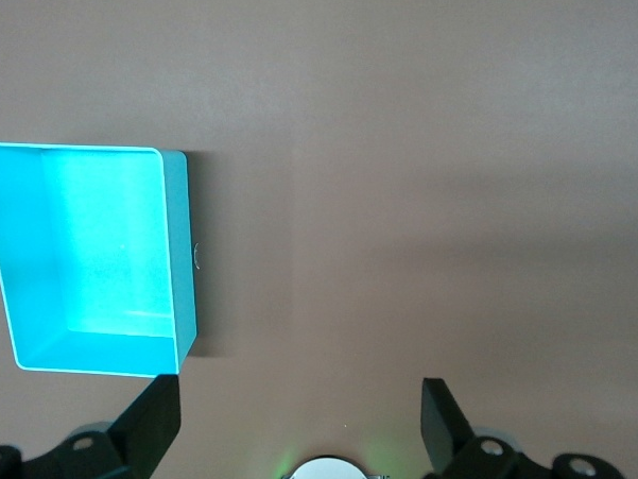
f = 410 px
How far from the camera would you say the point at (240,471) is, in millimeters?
738

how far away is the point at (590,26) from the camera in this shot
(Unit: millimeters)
527

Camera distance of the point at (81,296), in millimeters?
671

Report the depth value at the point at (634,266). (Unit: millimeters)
599

